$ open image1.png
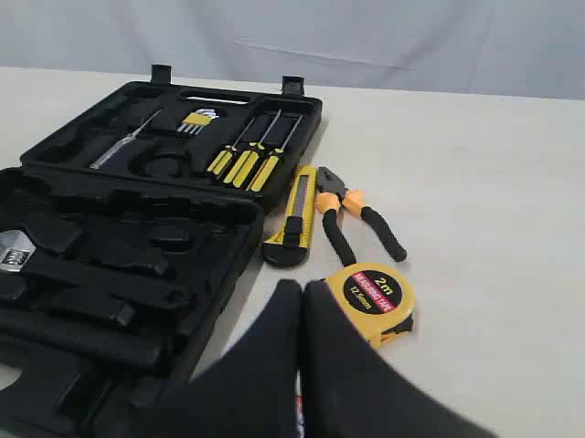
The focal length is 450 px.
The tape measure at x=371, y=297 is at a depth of 30.7 cm.
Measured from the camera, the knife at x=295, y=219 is 39.0 cm away.
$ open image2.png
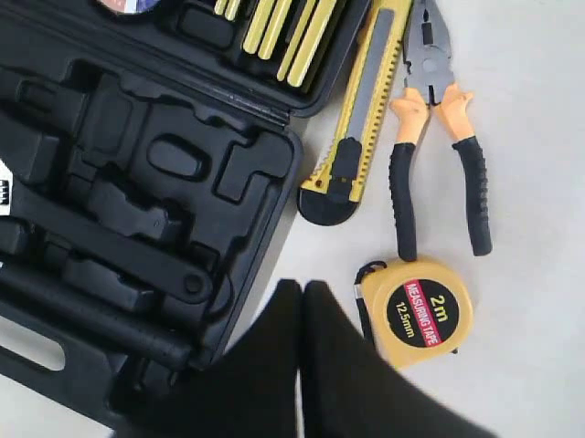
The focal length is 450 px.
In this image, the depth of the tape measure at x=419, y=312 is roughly 26.1 cm.
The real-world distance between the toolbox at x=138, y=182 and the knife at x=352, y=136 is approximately 13.7 cm.
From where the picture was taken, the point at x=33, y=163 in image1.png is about 44.7 cm away.
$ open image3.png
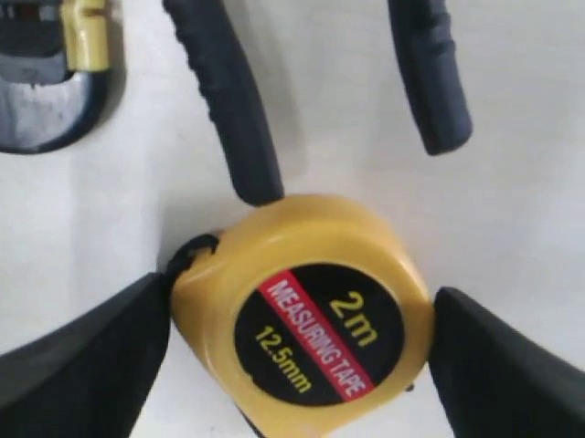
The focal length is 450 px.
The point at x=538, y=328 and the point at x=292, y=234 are 8.4 cm apart.
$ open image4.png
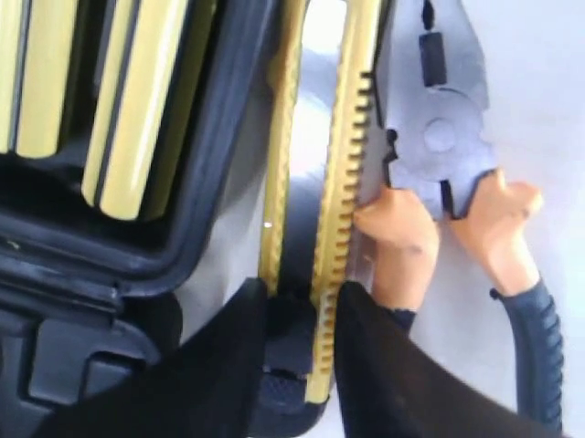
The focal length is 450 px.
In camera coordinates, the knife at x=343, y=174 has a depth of 10.9 cm.
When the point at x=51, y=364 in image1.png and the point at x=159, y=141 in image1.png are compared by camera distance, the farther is the point at x=159, y=141 in image1.png.
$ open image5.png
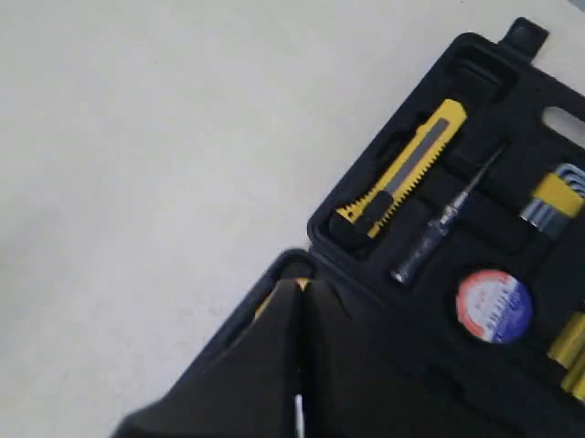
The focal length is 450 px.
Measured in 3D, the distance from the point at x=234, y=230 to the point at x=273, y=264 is 4.5 cm.
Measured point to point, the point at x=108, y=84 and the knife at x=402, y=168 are 26.8 cm apart.
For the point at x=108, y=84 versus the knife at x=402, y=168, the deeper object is the point at x=108, y=84.
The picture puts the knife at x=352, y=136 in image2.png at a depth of 26.5 cm.
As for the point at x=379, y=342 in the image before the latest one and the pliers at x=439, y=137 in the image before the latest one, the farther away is the pliers at x=439, y=137 in the image before the latest one.
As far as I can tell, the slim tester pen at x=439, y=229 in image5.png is 33.6 cm from the camera.
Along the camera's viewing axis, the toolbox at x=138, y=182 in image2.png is 28.6 cm out.
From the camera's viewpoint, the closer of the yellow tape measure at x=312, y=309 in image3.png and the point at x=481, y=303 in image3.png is the yellow tape measure at x=312, y=309 in image3.png.
